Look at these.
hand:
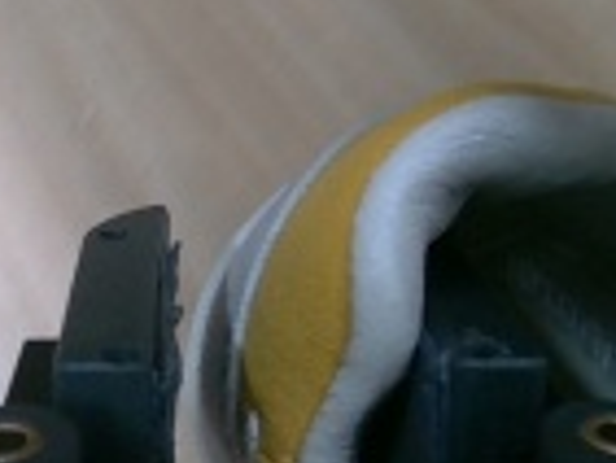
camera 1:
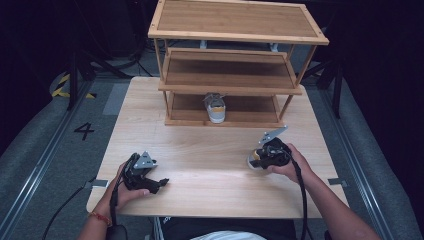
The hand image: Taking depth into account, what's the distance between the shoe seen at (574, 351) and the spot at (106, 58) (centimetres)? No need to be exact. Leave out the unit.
8

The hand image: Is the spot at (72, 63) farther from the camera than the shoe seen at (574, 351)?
Yes.

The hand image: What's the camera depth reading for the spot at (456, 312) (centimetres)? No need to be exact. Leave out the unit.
8

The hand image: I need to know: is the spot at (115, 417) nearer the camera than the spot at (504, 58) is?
Yes.

